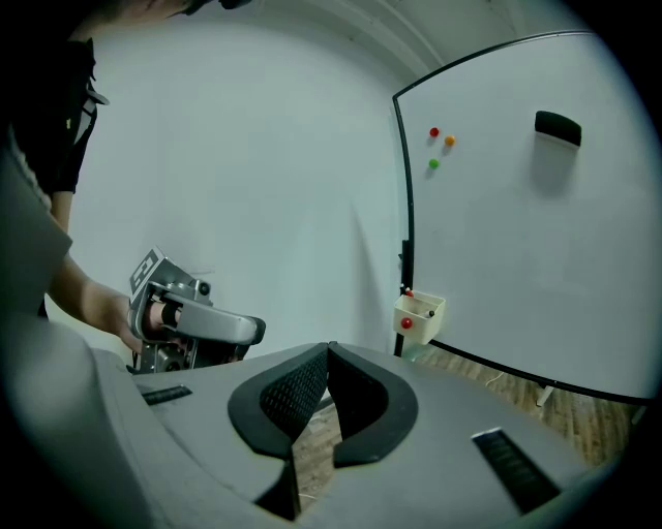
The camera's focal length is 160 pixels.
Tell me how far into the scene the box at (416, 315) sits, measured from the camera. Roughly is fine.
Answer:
37cm
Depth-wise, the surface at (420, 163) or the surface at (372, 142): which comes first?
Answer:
the surface at (420, 163)
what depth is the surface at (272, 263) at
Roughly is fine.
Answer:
67cm
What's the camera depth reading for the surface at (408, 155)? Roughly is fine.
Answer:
42cm
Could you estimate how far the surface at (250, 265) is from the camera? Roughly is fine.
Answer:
62cm
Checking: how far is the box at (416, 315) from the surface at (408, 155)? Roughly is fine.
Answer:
50cm
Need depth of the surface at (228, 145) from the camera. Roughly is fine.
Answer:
50cm
